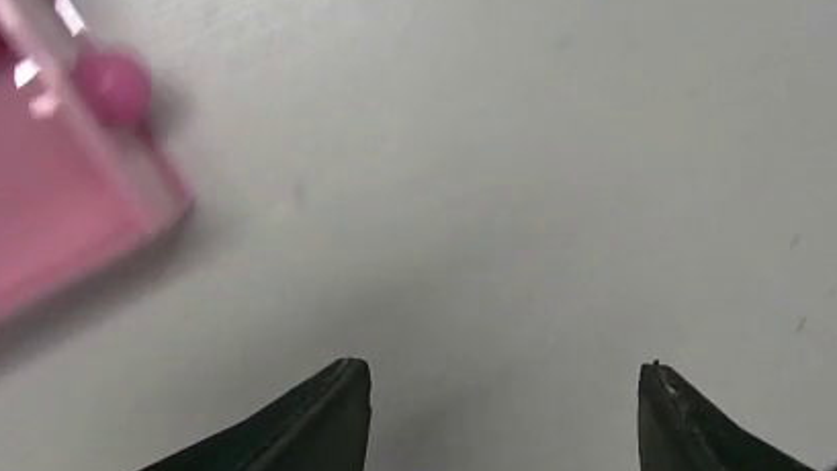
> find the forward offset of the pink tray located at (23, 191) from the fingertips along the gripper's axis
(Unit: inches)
4 in
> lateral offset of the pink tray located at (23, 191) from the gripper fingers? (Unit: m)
Left: 0.15 m
